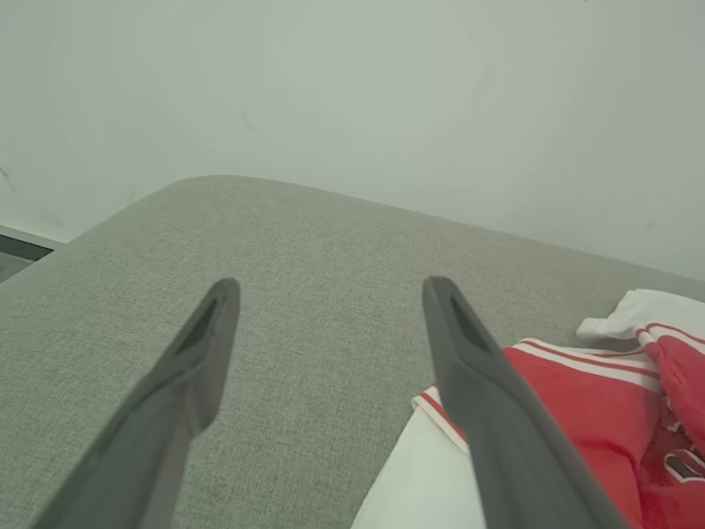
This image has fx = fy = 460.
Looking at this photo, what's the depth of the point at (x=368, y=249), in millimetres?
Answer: 388 millimetres or so.
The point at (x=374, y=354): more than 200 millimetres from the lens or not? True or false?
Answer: true
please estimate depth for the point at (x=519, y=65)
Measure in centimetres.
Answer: Somewhere near 56.6 centimetres.
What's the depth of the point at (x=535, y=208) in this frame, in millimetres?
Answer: About 634 millimetres from the camera.
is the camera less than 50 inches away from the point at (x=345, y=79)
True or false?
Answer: true
